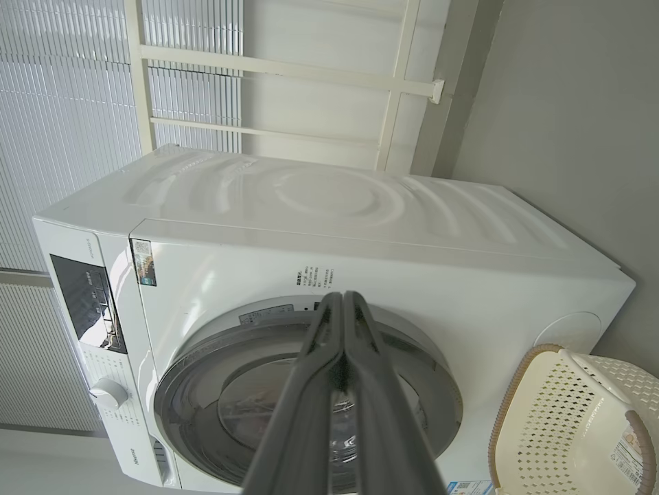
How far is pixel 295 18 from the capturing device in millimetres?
1223

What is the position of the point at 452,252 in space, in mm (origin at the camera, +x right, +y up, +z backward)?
(181, -8, -497)

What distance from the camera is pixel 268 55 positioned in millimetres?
1270

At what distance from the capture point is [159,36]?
119.6 centimetres

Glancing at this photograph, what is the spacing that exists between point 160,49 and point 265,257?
1062 millimetres

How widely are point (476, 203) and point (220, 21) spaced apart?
106.1 cm

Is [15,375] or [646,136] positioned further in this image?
[15,375]

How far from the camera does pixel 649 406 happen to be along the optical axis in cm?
36.5

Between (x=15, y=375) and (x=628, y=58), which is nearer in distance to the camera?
(x=628, y=58)

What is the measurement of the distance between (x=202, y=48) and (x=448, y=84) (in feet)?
2.817

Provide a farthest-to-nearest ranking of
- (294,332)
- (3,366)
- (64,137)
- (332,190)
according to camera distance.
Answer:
(3,366)
(64,137)
(332,190)
(294,332)

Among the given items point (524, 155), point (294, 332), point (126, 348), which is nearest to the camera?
point (294, 332)

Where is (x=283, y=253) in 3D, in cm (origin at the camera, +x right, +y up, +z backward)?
(-6.2, -0.8, -44.3)

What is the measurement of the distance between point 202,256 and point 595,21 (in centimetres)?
85.2

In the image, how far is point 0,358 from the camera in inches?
72.13

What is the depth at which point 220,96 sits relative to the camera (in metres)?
1.289

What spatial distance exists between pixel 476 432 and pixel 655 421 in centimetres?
32.2

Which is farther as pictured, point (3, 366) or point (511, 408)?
point (3, 366)

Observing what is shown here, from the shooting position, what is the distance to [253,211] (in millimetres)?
542

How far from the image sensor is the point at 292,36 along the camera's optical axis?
4.096 feet

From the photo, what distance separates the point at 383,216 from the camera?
60.4 centimetres

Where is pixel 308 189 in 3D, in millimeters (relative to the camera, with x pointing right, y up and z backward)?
(-44, 115, -681)

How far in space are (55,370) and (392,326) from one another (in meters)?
2.294
